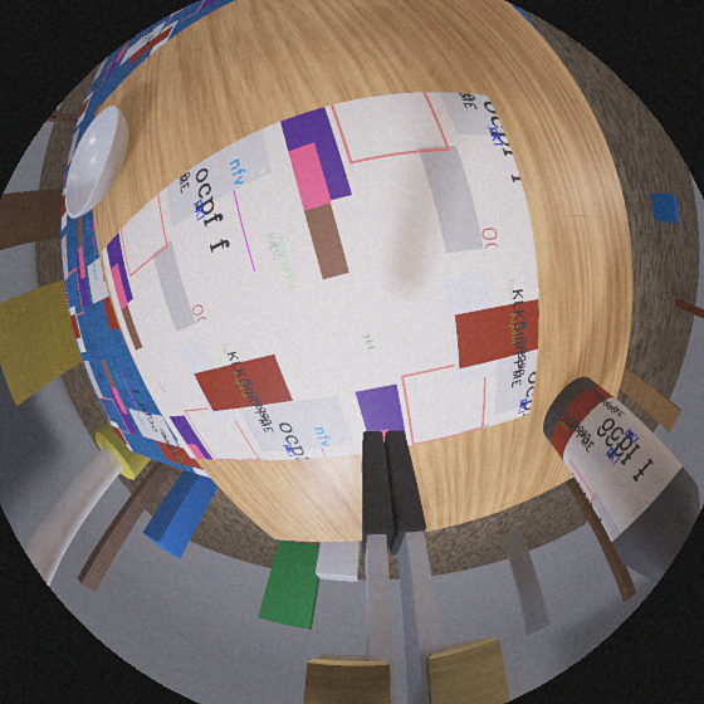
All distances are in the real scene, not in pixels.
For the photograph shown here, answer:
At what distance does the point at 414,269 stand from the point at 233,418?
0.15 m

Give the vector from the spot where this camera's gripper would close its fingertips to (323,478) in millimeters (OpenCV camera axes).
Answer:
(-34, 63, 83)

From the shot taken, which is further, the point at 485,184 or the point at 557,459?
the point at 557,459

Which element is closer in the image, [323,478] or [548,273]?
[548,273]

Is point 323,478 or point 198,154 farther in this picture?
point 323,478

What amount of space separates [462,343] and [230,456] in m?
0.20

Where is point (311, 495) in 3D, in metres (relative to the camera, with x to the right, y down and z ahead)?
(-0.036, 0.127, 0.182)

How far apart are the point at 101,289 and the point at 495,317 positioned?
302 mm

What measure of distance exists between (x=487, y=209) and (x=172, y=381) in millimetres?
233

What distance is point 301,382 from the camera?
13.6 centimetres

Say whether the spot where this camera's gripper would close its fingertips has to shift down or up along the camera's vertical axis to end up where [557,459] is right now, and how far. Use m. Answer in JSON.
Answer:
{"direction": "down", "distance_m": 0.068}

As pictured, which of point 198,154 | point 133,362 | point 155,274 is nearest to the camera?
point 198,154

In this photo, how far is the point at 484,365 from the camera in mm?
124

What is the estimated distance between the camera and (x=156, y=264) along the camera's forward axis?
112 mm

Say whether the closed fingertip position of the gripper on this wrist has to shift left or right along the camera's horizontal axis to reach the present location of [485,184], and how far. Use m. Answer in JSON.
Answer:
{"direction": "right", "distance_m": 0.056}

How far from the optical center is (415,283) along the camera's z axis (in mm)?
110

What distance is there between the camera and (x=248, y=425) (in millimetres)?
154

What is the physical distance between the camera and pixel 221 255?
110 mm

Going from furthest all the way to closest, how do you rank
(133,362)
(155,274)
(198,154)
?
(133,362) → (155,274) → (198,154)

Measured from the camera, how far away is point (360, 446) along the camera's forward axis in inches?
6.01

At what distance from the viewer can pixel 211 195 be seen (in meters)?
0.10

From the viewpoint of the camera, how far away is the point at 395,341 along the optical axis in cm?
12.2

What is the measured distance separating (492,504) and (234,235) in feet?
1.02

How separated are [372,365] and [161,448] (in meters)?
0.24

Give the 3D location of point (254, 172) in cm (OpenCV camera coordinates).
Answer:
(-5.0, -9.3, 9.2)

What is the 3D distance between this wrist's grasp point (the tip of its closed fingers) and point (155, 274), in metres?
0.17

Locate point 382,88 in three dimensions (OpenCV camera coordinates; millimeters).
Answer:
(16, -138, 68)
